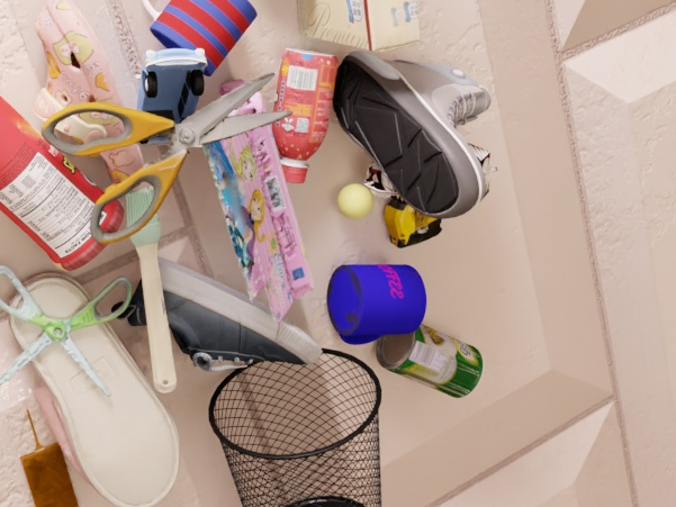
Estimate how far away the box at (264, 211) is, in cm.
103.8
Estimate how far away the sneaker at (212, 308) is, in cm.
108.9
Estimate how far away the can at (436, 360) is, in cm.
123.2
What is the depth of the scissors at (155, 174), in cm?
92.7
